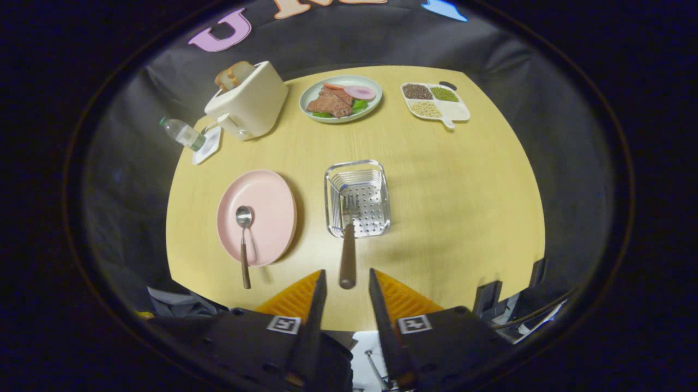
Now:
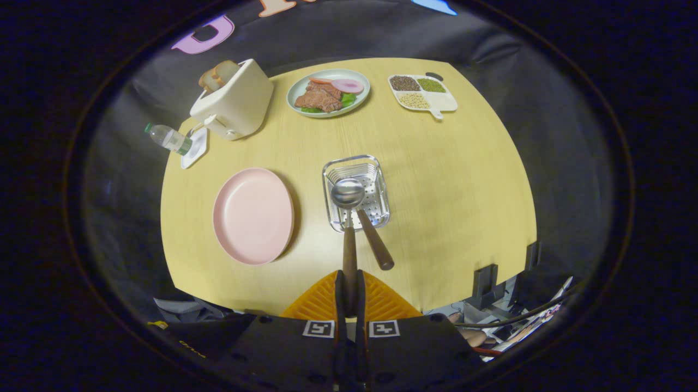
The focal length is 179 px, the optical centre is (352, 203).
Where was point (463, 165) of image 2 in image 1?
[472, 176]
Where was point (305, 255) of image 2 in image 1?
[304, 259]
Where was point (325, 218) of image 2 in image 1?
[325, 222]
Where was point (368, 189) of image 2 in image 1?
[373, 197]
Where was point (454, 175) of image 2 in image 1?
[463, 186]
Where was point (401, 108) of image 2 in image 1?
[412, 116]
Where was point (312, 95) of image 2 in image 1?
[324, 99]
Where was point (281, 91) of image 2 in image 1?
[295, 95]
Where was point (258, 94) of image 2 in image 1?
[271, 96]
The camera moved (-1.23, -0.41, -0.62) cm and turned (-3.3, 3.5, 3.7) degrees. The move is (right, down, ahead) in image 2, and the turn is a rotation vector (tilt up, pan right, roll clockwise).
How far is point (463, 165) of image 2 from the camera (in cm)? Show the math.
Match in image 1: (472, 176)
Lens distortion: too large to triangulate
Depth ≈ 32.0 cm
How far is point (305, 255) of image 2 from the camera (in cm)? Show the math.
Match in image 1: (304, 259)
Lens distortion: too large to triangulate
Depth ≈ 31.6 cm
